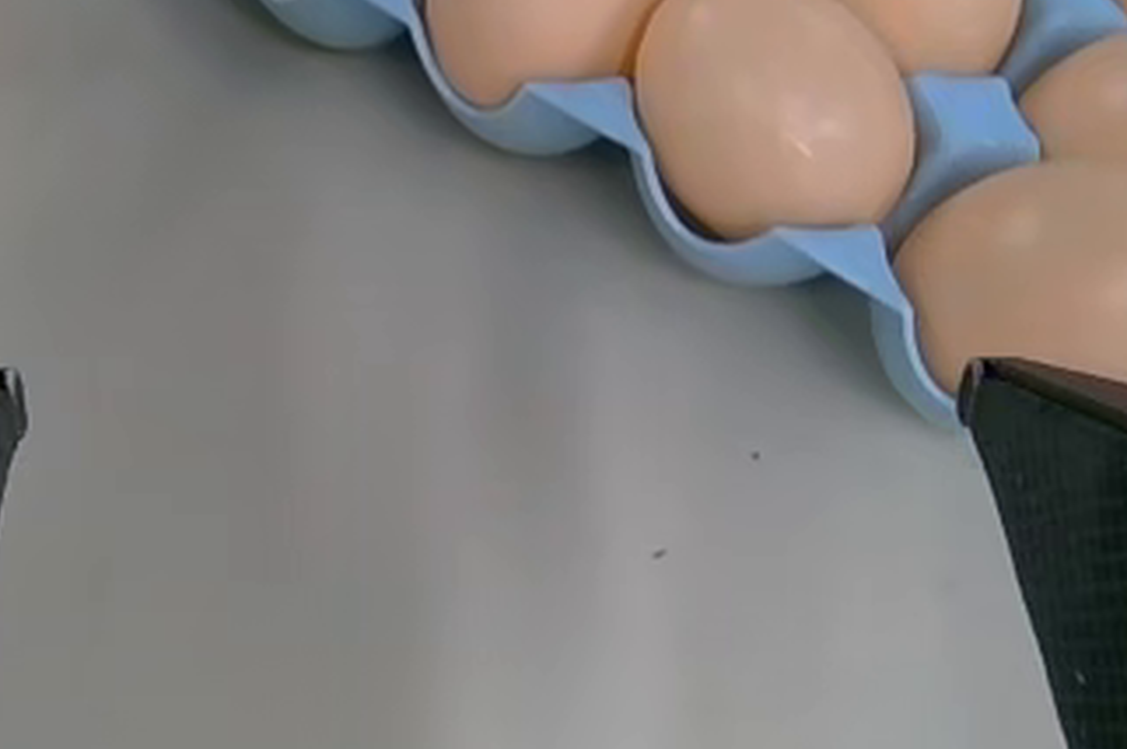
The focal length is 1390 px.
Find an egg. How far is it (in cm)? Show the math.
Position in the image: (775, 106)
Endpoints: (643, 118), (899, 83)
Size in pixels = √((899 - 643)² + (118 - 83)²) = 258 px
True size ≈ 4.2 cm
Depth = focal length · true size / size in pixels = 1390 · 4.2 / 258 = 22.6 cm
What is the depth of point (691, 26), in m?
0.224
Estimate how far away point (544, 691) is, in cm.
19.3
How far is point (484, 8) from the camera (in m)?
0.234
